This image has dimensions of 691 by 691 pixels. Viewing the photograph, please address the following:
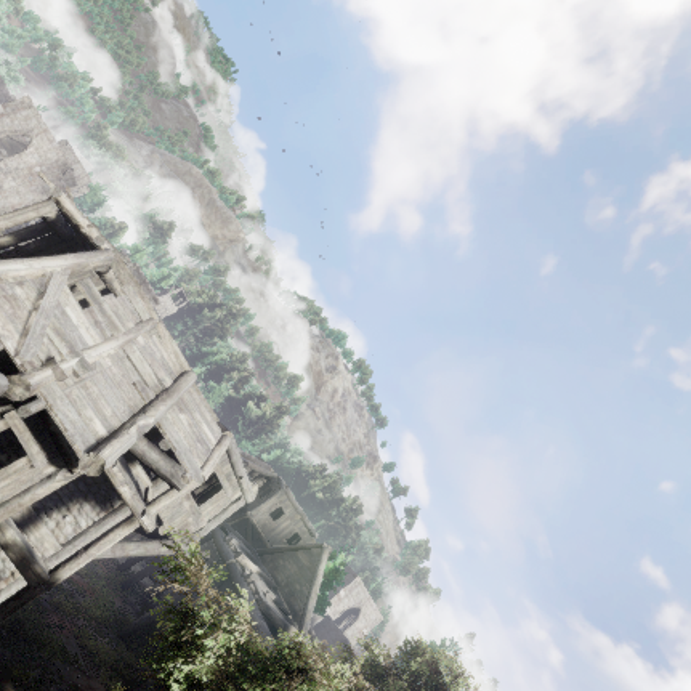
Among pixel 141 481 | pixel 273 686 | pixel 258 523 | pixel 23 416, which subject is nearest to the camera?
pixel 273 686

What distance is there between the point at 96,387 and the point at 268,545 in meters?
26.5

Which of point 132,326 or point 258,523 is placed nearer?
point 132,326

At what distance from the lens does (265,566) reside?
27965 mm

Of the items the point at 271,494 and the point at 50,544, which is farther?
the point at 271,494

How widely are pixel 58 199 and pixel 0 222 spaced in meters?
1.68

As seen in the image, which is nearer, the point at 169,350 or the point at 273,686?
the point at 273,686

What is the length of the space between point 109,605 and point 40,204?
60.7 feet

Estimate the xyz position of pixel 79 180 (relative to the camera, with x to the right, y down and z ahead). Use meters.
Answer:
(-37.00, -23.08, 72.99)

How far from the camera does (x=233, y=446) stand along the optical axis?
18.1 m

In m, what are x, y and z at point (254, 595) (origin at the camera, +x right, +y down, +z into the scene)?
(-3.80, 10.37, 21.96)

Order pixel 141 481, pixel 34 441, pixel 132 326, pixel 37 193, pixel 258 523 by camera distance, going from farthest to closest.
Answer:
pixel 37 193, pixel 258 523, pixel 141 481, pixel 132 326, pixel 34 441

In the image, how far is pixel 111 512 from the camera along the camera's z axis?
54.7 feet

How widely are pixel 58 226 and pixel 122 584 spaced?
1885 cm

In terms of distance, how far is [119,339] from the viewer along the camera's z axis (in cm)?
1473

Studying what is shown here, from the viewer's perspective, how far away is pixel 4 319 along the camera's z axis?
11.3 metres

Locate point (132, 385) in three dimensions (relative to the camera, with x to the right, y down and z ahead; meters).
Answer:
(-5.82, 1.07, 14.42)

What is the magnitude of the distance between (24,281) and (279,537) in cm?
2859

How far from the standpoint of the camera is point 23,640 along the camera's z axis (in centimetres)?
1744

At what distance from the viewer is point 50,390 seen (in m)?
11.5

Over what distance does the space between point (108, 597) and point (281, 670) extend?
20574 millimetres

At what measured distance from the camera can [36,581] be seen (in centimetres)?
1392

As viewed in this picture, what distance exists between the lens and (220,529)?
2877 cm
